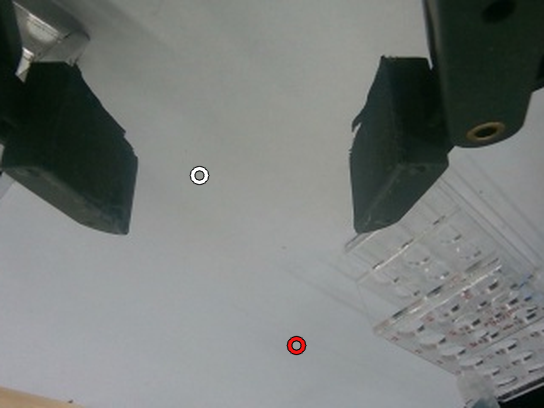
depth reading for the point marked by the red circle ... 339 mm.
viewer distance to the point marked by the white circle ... 218 mm.
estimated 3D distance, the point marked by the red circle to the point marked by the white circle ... 201 mm.
